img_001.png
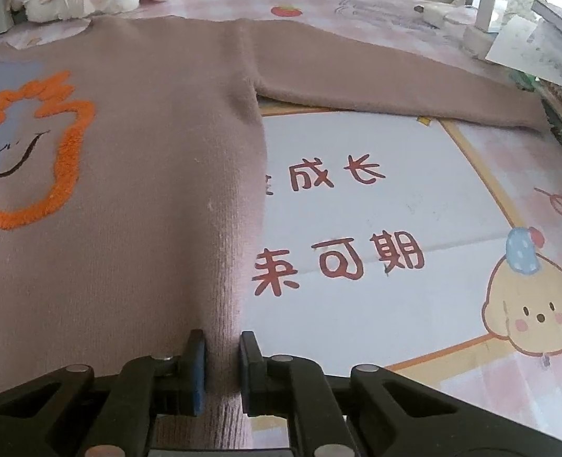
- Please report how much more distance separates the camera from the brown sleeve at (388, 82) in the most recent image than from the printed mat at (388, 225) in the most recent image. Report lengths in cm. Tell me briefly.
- Something like 9.7 centimetres.
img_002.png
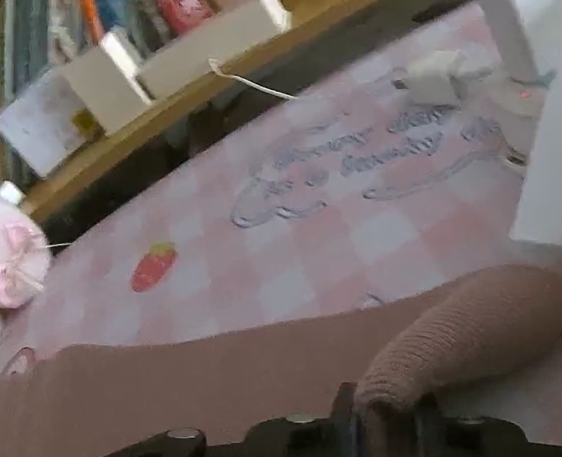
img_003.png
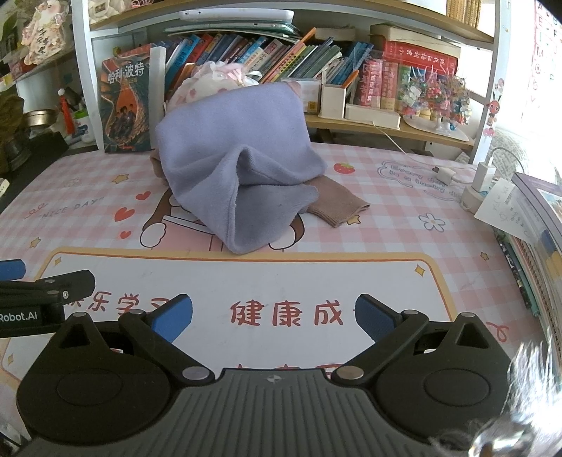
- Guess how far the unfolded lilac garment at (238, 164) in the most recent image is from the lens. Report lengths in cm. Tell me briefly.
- 30.0 centimetres.
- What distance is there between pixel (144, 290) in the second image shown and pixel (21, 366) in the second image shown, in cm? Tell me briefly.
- Roughly 12.5 centimetres in a straight line.
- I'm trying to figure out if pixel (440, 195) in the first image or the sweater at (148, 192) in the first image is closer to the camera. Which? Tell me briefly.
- The sweater at (148, 192) in the first image is the nearer one.
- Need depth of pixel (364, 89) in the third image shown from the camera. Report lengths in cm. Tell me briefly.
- The camera is 47.9 centimetres from pixel (364, 89) in the third image shown.
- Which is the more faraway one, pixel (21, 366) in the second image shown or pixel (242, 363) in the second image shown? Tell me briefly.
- Pixel (21, 366) in the second image shown is deeper.
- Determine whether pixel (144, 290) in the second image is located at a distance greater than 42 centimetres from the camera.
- no
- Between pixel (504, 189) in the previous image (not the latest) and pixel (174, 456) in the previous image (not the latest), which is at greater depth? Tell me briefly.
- pixel (504, 189) in the previous image (not the latest)
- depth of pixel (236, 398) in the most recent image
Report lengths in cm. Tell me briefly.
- The depth is 4.8 centimetres.
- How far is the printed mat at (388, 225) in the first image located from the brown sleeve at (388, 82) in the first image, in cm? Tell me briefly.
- Best guess: 16.0 centimetres.
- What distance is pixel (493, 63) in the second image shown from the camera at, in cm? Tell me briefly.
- It's 25.9 centimetres away.
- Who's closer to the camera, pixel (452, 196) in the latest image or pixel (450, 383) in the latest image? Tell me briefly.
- Pixel (450, 383) in the latest image is closest.
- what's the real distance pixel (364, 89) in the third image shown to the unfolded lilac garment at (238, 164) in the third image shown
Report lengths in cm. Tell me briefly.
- approx 37.8 centimetres
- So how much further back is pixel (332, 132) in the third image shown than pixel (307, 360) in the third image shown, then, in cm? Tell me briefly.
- Around 33.2 centimetres deeper.
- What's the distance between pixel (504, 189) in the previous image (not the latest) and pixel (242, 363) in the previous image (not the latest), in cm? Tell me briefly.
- ~12.8 centimetres
